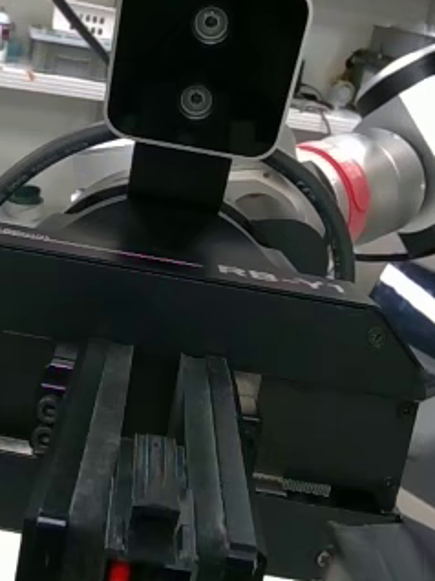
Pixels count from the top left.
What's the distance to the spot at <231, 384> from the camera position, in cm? about 14.7 cm
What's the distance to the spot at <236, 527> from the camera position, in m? about 0.102 m
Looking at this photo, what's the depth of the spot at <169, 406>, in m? about 0.159 m
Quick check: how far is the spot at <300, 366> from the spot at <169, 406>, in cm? about 3.0 cm
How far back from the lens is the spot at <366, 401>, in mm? about 166 mm
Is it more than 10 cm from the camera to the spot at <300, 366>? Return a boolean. true
